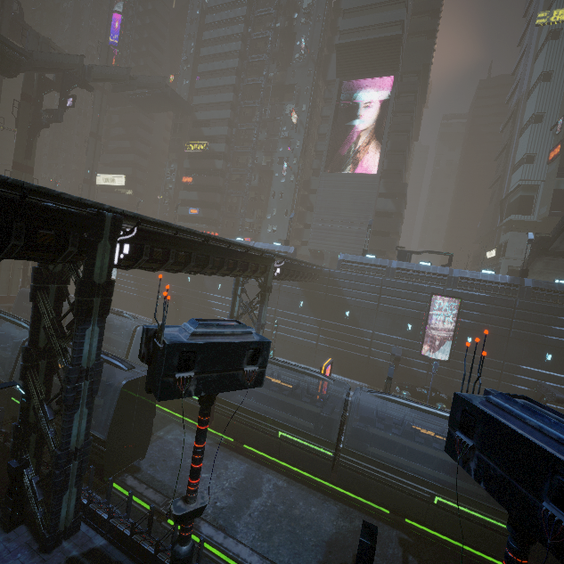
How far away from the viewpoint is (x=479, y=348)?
27932mm

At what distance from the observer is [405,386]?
28666 millimetres

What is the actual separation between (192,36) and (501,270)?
70854 millimetres

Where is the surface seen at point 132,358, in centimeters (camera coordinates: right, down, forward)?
(-1158, 591, 2206)

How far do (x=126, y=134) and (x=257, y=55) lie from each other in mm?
34756

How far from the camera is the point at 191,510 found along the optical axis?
6900 millimetres

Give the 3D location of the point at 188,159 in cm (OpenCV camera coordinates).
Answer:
(-1806, -2378, 5498)

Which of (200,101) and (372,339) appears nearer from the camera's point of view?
(372,339)

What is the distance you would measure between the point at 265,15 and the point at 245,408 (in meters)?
63.9

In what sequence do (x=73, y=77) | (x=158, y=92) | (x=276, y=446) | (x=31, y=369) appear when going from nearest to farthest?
1. (x=31, y=369)
2. (x=276, y=446)
3. (x=73, y=77)
4. (x=158, y=92)

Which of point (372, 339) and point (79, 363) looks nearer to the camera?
point (79, 363)

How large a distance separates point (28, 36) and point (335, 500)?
198 ft

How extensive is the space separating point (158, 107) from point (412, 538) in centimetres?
6991

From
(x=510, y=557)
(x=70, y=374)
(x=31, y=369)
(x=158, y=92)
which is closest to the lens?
(x=510, y=557)

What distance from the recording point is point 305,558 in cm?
1243

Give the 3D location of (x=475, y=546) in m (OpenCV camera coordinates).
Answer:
(9.30, 12.72, 13.75)

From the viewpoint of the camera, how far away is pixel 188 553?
700 cm

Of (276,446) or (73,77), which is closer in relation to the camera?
(276,446)

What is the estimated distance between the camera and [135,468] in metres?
15.8

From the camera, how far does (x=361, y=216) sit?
142 ft

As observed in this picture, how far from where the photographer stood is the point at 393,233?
46.3m

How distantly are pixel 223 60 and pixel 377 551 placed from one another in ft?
223

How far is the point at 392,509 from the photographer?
1521cm
